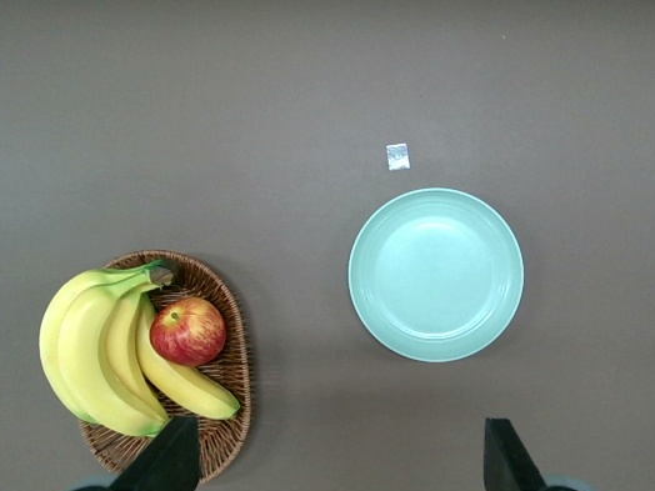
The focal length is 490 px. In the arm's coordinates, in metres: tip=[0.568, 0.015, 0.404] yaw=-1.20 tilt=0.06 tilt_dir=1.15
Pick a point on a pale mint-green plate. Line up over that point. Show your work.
Pale mint-green plate: pixel (435, 267)
Spot straight below the gripper: (379, 282)
Error right in the picture ≈ 0.066 m
Error up in the picture ≈ 0.014 m
Picture right, in the arm's axes = (cos(yaw), sin(yaw)) = (cos(-1.20), sin(-1.20)) = (0.362, -0.932)
Picture up, in the arm's axes = (-sin(yaw), cos(yaw)) = (0.932, 0.362)
Move = error right × picture right + error up × picture up = 0.066 × (0.362, -0.932) + 0.014 × (0.932, 0.362) = (0.037, -0.056) m
Goal = tip + move = (0.568, 0.015) + (0.037, -0.056) = (0.605, -0.041) m
Distance to move = √(0.037² + (-0.056)²) = 0.067 m
Lined up before the move (within 0.02 m)? 0.067 ≥ 0.02, so no
